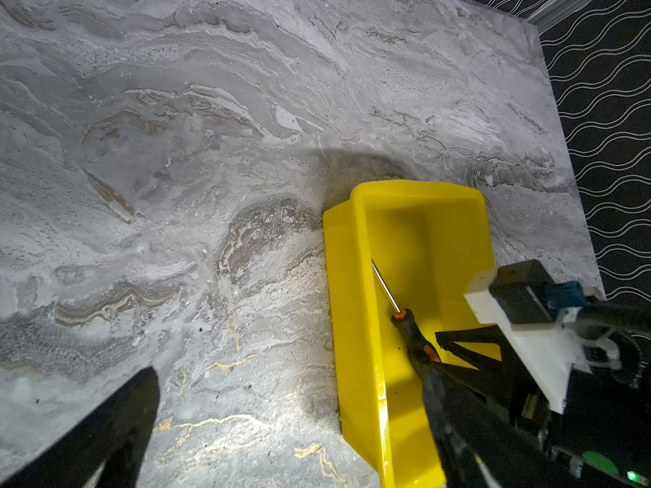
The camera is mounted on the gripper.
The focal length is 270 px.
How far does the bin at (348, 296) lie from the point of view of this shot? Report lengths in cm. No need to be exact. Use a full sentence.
From the viewpoint of this photo, the bin at (348, 296) is 26 centimetres away.

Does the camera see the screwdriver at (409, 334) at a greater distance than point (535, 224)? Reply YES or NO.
NO.

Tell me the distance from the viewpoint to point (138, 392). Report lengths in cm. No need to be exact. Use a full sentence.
From the viewpoint of this photo, point (138, 392) is 8 centimetres away.

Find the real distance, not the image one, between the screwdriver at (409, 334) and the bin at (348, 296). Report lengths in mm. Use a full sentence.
The straight-line distance between the screwdriver at (409, 334) and the bin at (348, 296) is 107 millimetres.

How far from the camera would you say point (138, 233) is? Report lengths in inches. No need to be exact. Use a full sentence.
The depth of point (138, 233) is 8 inches.

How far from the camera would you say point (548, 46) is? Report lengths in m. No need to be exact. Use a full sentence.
The distance between the lens and point (548, 46) is 0.68 metres.

